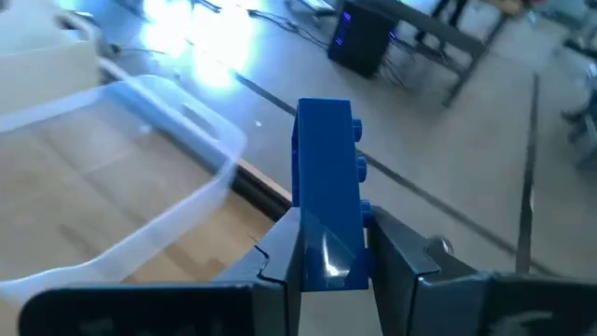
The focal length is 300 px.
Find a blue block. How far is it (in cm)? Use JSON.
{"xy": [328, 166], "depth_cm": 10.0}
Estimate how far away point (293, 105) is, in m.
2.090
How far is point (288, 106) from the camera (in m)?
2.069
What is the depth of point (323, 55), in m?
2.791
